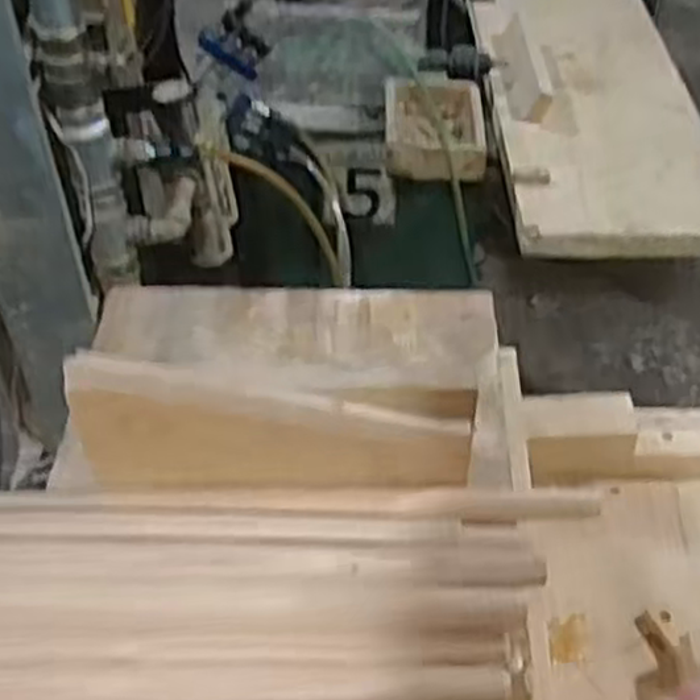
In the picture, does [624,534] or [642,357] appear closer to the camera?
[624,534]

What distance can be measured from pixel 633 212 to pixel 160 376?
98.3 centimetres

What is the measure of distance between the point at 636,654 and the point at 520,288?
1735 mm

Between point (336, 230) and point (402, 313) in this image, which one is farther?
point (336, 230)

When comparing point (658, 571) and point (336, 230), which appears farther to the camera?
point (336, 230)

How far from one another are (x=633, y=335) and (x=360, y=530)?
1942 mm

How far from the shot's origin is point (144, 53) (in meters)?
2.372

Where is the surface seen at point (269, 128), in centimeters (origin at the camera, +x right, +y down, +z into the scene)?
(-11.1, -30.7, 138.0)

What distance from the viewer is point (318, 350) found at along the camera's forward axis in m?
0.723

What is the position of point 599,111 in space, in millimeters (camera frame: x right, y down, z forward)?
(406, -384, 1566)

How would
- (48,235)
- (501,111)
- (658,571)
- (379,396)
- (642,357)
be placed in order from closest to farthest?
(379,396) → (658,571) → (48,235) → (501,111) → (642,357)

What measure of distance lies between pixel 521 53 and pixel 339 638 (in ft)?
4.359

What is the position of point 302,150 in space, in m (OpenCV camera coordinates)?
(-0.066, -0.280, 1.395)

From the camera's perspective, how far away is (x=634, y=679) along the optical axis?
665 mm

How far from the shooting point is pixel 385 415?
543mm

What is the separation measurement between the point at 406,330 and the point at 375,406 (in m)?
0.202

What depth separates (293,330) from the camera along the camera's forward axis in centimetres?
73.7

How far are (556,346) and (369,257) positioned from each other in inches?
27.14

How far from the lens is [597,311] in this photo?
7.736ft

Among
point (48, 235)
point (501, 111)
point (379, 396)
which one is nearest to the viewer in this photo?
point (379, 396)

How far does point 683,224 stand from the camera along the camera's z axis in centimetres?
134.8

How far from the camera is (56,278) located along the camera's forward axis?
1.098 m

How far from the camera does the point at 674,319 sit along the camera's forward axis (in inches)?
90.12
